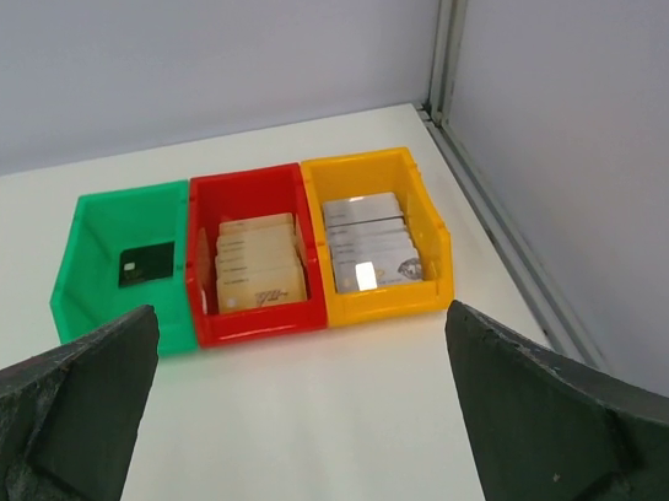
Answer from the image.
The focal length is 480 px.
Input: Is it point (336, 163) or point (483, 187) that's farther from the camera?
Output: point (483, 187)
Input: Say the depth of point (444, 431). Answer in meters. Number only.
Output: 0.407
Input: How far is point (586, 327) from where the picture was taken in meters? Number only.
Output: 0.490
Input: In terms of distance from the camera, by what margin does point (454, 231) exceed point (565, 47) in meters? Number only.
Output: 0.108
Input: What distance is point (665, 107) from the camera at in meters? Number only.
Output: 0.359
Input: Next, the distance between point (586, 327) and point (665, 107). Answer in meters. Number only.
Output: 0.224
